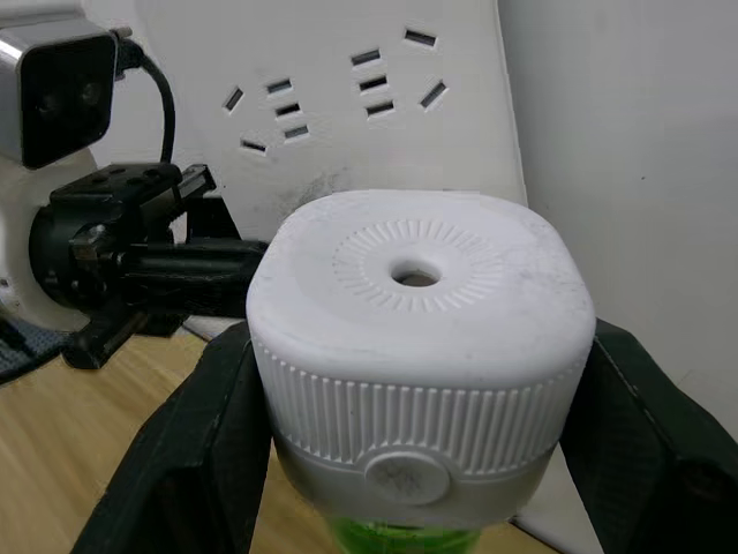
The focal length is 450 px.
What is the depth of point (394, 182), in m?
0.113
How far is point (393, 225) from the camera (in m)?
0.092
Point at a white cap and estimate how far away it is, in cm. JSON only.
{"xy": [419, 398], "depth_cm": 6.2}
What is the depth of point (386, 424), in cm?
6.6
